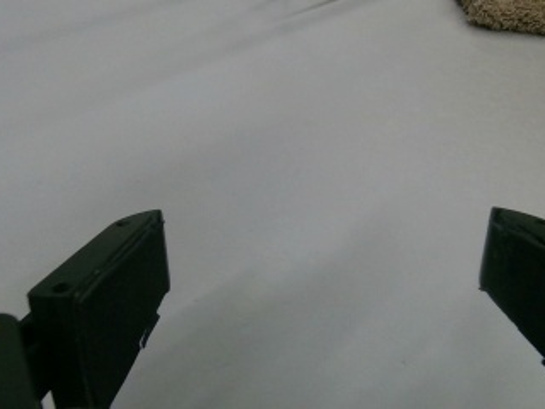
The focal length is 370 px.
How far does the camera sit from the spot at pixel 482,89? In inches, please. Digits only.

7.9

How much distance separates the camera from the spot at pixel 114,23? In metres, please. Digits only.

0.216

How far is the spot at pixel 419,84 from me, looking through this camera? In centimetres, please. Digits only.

19.9

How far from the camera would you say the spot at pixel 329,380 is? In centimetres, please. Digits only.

11.5

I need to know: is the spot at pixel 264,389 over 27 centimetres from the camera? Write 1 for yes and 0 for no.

0

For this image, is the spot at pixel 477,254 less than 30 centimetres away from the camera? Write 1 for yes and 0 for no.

1

